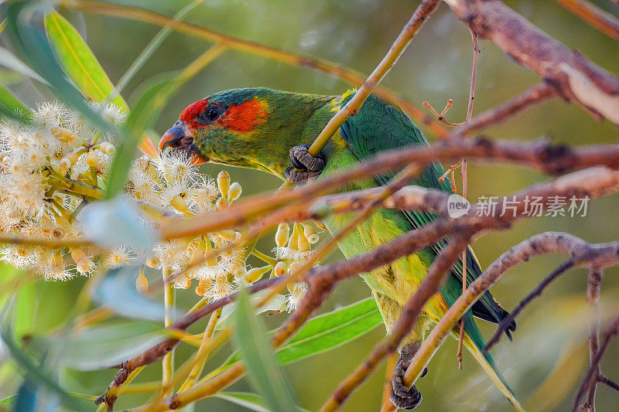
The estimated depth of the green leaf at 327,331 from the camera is 43.8 cm.
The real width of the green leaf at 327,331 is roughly 1.7 cm.
